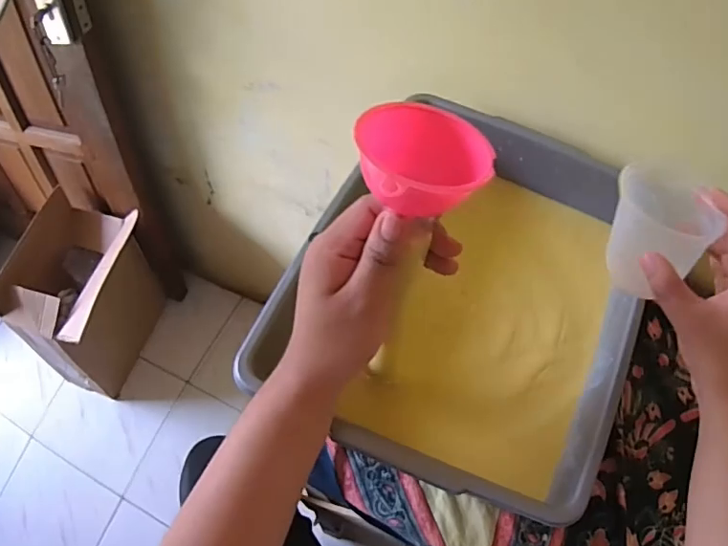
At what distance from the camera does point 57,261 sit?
1.193m

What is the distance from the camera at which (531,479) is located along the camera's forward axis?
19.41 inches

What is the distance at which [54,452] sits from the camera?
1.213 m

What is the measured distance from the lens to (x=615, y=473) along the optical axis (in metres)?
0.540

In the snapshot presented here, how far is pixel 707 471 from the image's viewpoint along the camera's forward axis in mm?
381

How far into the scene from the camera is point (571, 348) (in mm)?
555

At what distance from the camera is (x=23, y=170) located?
1.223m
